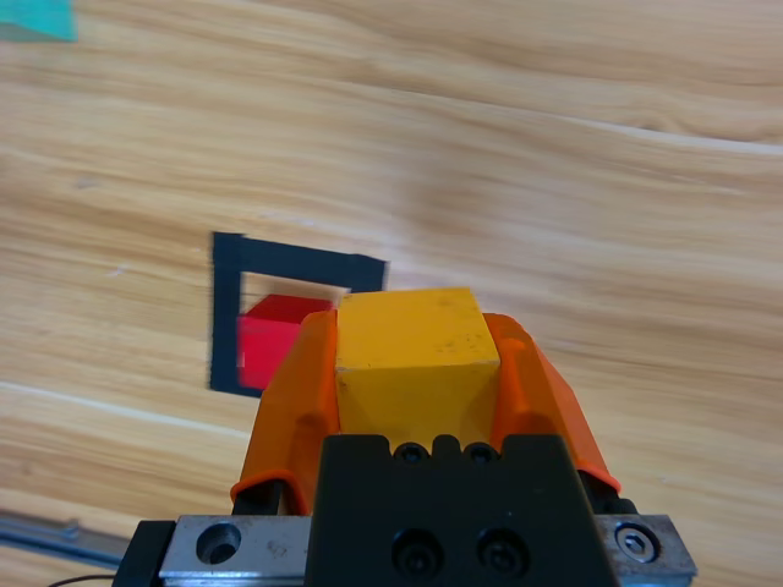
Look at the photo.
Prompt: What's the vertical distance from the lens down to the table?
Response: about 26cm

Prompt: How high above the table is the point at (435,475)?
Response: about 20cm

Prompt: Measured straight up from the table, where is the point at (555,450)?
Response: about 19cm

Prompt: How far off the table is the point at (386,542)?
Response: about 21cm

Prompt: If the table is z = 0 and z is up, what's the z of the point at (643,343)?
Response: about 0cm

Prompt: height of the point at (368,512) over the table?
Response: about 20cm

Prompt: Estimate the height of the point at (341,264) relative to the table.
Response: about 0cm

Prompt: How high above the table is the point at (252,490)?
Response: about 19cm

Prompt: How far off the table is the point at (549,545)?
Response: about 21cm

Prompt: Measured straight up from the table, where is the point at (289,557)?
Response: about 21cm

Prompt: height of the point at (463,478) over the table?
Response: about 20cm

